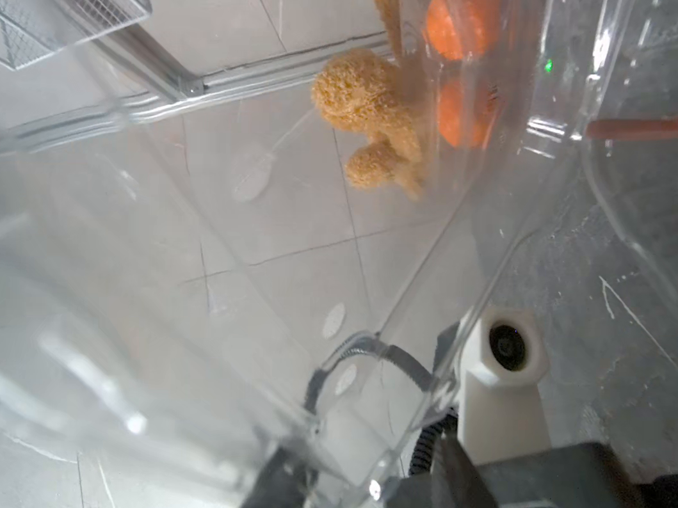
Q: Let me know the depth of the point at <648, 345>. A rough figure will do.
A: 226 mm
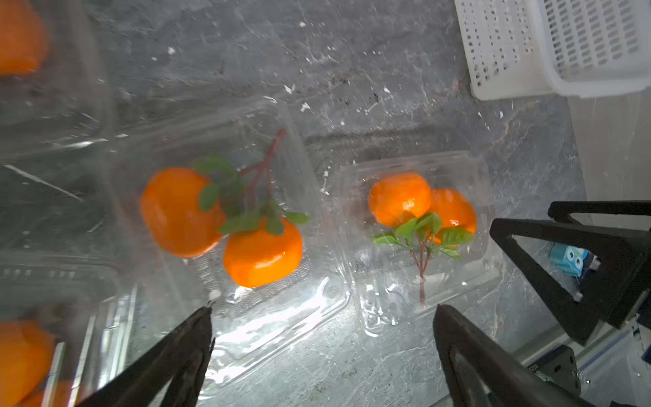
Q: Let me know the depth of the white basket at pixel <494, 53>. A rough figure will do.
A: 281 mm
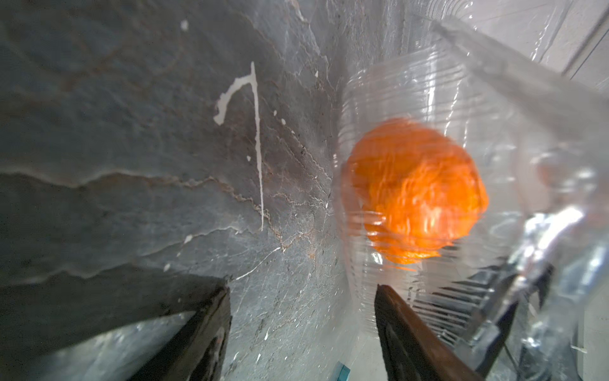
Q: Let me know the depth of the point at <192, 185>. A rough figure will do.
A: 69 mm
